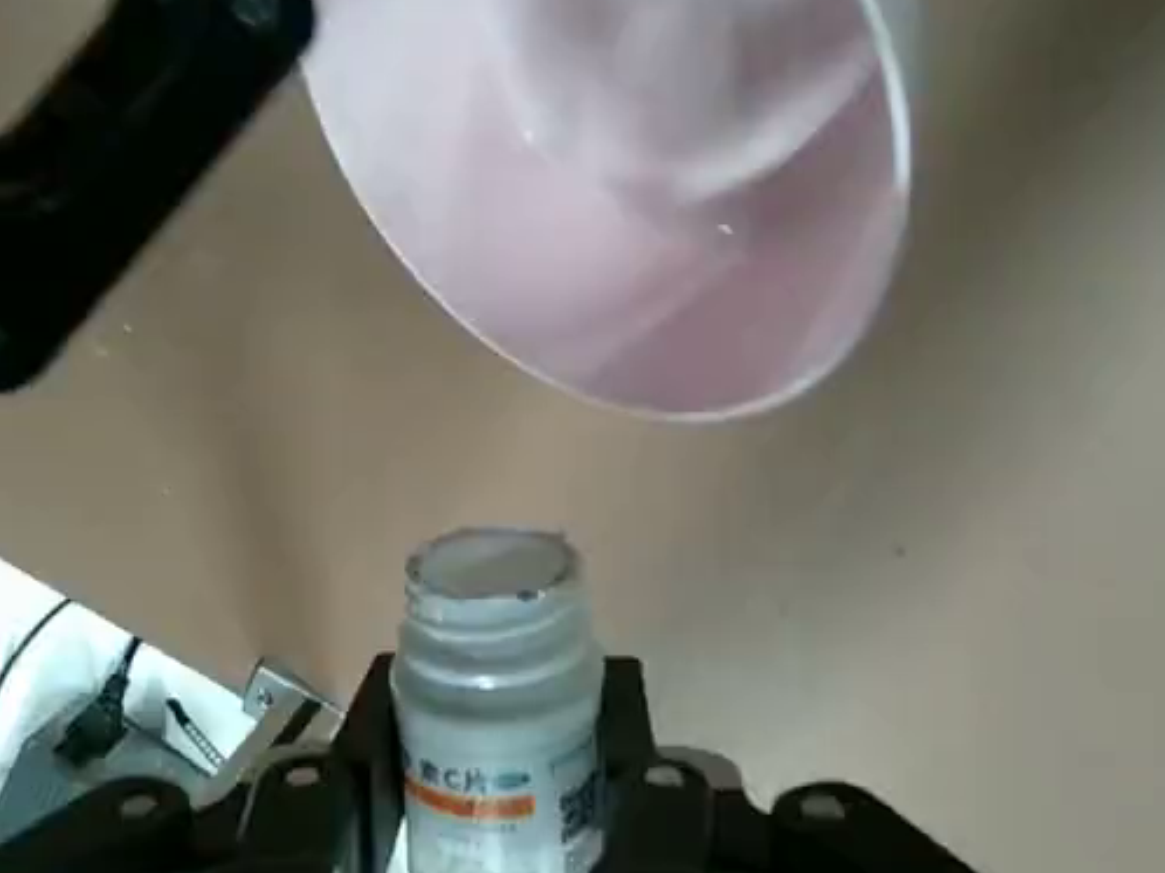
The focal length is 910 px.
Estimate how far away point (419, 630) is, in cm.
12.5
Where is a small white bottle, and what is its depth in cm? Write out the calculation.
Location: (499, 668)
Endpoints: (401, 730), (593, 730)
Apparent span = 593 - 401 = 192 px
Actual span ≈ 2.7 cm
Distance = focal length · actual span / apparent span = 910 · 2.7 / 192 = 12.8 cm
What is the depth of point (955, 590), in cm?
44.1
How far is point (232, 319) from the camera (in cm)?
48.3
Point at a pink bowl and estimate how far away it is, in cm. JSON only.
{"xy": [609, 71], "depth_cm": 20.1}
